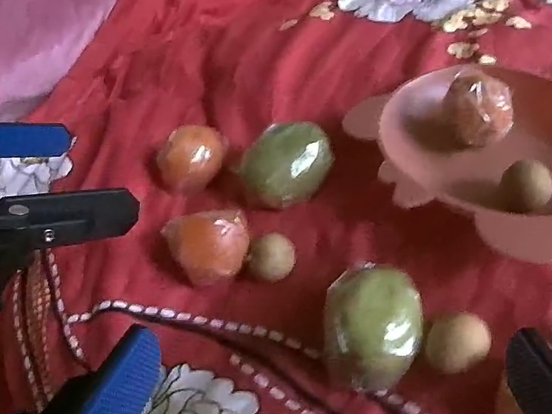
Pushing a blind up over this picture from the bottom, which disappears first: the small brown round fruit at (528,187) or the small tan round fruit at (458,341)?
The small tan round fruit
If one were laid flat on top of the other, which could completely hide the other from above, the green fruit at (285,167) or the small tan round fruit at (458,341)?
The green fruit
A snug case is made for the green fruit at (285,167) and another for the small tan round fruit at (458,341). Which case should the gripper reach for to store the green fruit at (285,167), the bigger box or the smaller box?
The bigger box
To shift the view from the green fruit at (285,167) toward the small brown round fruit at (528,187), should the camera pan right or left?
Right
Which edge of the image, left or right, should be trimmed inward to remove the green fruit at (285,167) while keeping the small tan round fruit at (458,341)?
Left
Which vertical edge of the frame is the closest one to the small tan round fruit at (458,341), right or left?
Right
